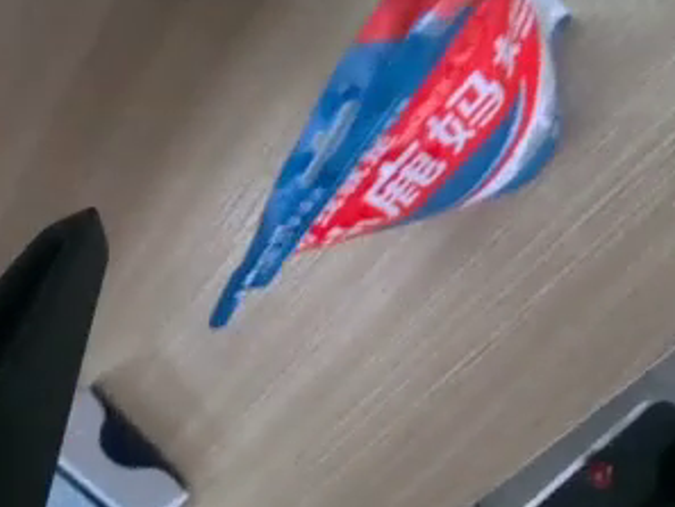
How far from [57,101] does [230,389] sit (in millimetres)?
224

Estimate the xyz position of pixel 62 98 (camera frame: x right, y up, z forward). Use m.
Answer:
(-0.182, 0.102, 0.493)

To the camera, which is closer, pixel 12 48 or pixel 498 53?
pixel 498 53

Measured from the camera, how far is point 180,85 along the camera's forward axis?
0.45 meters

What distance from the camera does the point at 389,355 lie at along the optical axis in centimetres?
43.4

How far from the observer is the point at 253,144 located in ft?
1.44

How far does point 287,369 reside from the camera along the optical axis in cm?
46.5

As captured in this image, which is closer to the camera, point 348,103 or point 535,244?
point 348,103

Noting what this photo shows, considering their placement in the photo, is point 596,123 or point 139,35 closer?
point 596,123

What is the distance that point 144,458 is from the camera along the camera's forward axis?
1.697 ft

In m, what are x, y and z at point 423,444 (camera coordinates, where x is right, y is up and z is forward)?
(0.051, -0.113, 0.438)

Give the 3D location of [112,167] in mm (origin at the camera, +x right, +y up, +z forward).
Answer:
(-147, 56, 488)

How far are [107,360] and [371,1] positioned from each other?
0.31m

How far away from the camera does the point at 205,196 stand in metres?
0.46

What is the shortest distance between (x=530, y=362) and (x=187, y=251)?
0.730 feet

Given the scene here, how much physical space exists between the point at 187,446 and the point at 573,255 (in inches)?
11.65

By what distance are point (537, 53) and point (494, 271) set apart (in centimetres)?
13.4

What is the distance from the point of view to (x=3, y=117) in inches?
20.44

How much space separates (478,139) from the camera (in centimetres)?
29.7

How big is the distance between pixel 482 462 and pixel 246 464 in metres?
0.16

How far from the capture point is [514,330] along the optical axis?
399mm

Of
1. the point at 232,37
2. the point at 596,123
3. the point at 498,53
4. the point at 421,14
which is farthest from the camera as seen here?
the point at 232,37

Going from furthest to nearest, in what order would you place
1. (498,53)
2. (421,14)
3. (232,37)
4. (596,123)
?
1. (232,37)
2. (596,123)
3. (498,53)
4. (421,14)
